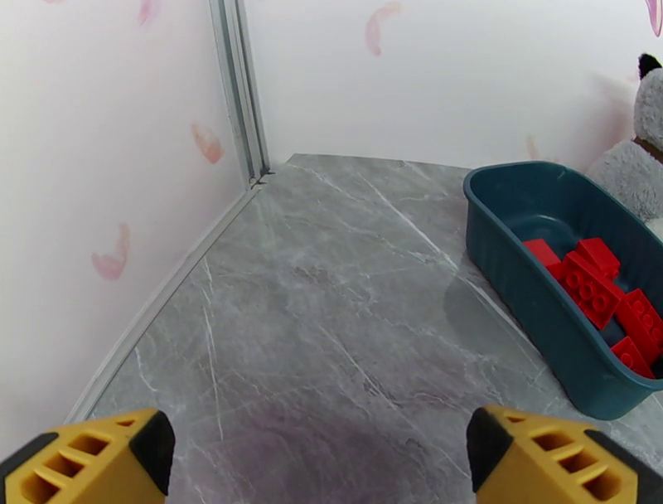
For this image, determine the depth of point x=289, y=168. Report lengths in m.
0.457m

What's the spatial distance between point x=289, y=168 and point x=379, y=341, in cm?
29.7cm

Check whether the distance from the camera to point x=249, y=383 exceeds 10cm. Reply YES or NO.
YES

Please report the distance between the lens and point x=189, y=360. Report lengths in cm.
23.4cm

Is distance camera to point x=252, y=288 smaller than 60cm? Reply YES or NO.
YES

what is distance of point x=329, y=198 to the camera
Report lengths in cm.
38.6cm

